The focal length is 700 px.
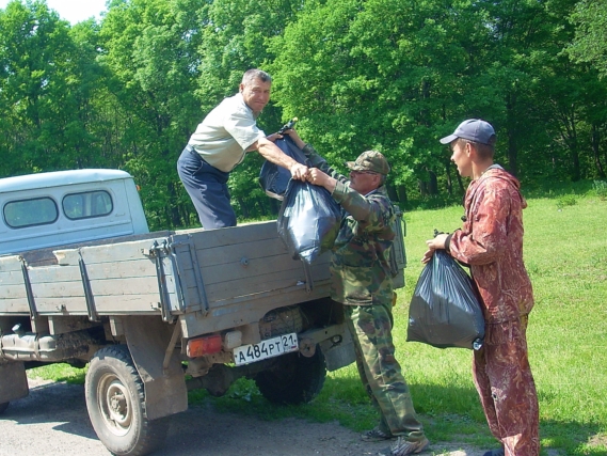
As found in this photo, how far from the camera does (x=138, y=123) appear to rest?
1919 inches

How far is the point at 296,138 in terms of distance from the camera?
535 centimetres

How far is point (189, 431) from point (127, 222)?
2.89 m

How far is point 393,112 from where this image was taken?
121ft

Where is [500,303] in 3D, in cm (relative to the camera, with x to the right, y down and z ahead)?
(112, 43, 405)

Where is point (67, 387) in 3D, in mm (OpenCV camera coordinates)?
(-2920, 1970, 8530)

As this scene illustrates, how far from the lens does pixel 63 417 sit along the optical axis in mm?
7123

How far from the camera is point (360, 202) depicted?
4.60 metres

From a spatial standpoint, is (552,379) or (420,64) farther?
(420,64)

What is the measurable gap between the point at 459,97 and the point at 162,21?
21.8 metres

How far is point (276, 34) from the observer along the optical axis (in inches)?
1687

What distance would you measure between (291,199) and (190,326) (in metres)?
1.09

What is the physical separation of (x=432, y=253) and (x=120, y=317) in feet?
7.63

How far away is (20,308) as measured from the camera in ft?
19.7

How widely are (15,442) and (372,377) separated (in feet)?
11.6

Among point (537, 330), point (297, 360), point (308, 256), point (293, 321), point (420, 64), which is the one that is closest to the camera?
point (308, 256)

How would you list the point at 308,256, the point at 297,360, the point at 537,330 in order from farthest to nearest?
the point at 537,330 > the point at 297,360 > the point at 308,256

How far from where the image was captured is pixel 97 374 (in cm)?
550

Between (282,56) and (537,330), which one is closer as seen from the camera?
(537,330)

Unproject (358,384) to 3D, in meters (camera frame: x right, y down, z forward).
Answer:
(0.55, 1.55, 6.96)

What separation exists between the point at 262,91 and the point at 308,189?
3.38 feet

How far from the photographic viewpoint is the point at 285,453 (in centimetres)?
534

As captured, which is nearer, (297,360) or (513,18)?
(297,360)
